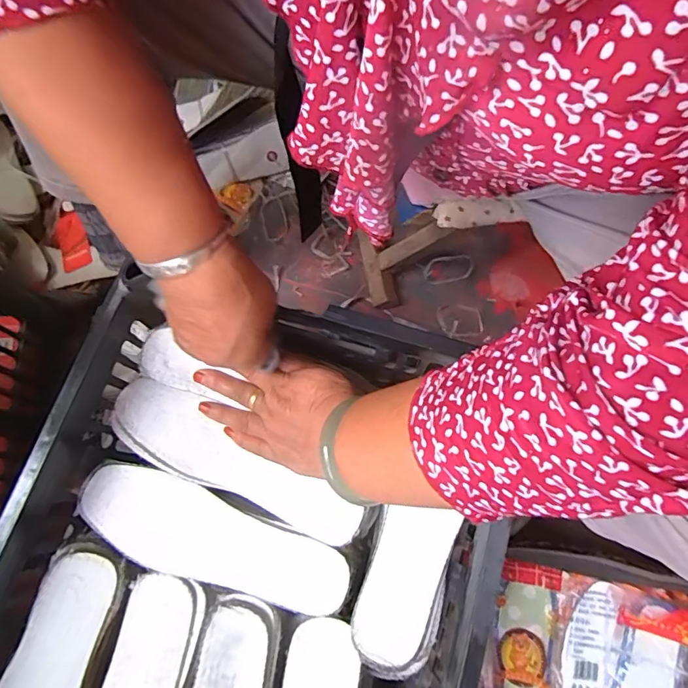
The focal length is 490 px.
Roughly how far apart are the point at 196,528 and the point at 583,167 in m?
0.374

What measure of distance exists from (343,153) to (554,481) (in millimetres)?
191

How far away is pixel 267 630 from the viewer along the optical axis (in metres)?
0.375

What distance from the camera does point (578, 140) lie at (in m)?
0.176

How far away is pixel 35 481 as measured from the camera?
358 millimetres

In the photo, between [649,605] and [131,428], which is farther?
[649,605]

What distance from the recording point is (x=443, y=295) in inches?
26.85

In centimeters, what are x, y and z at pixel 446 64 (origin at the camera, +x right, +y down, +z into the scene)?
(3.7, -10.1, 17.7)

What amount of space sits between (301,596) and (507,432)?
10.05 inches

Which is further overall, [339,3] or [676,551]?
[676,551]

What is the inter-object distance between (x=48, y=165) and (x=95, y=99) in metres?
0.255

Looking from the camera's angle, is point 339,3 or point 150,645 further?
point 150,645

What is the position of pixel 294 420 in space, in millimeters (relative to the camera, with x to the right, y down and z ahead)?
(-38, 60, 378)

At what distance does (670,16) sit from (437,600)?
1.250 feet

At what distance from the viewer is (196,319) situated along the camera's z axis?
315mm

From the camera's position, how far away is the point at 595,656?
1.647 ft

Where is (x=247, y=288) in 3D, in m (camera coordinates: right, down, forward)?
(-0.062, -0.035, 0.312)

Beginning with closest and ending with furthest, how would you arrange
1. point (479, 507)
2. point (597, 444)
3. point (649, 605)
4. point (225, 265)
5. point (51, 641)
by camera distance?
point (597, 444)
point (479, 507)
point (225, 265)
point (51, 641)
point (649, 605)

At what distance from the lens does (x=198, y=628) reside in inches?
15.02

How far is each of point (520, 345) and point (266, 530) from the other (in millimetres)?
284

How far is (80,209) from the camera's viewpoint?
19.09 inches

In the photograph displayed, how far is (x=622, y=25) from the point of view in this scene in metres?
0.136

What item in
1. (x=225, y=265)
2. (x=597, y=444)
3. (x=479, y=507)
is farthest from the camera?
(x=225, y=265)
